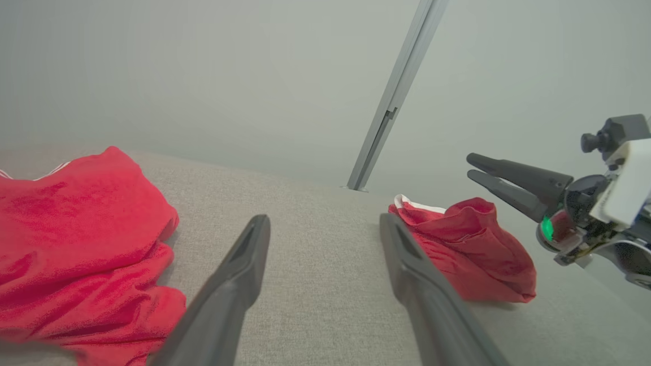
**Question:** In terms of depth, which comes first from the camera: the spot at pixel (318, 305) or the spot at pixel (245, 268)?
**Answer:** The spot at pixel (245, 268) is nearer the lens.

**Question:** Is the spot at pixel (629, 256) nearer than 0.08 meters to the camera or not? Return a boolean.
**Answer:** false

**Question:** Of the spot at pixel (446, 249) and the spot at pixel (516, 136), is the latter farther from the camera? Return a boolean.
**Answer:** true

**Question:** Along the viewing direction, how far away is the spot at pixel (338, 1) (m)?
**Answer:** Roughly 0.634 meters.

